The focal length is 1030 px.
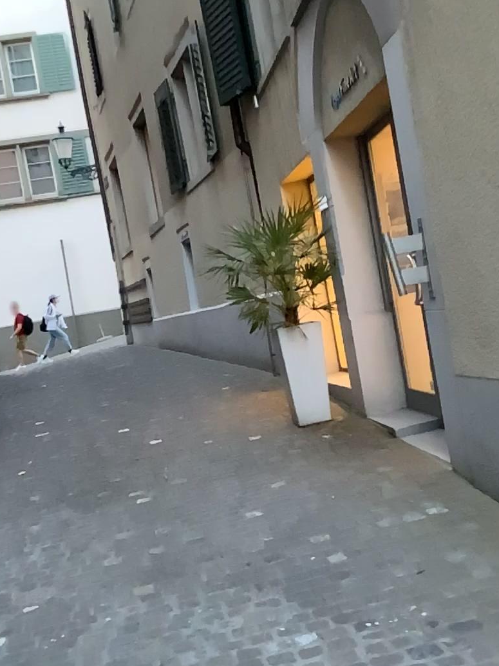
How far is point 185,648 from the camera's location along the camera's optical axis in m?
3.45

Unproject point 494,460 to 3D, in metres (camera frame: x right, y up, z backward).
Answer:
(1.08, -0.56, -4.48)

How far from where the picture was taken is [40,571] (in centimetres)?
463

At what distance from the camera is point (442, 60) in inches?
166

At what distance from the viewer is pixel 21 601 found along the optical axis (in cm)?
428

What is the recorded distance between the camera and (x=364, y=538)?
4.29 metres

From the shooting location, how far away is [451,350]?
15.9 ft

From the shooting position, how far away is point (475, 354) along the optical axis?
455cm

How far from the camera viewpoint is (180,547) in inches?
181

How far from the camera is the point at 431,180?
4.63 meters
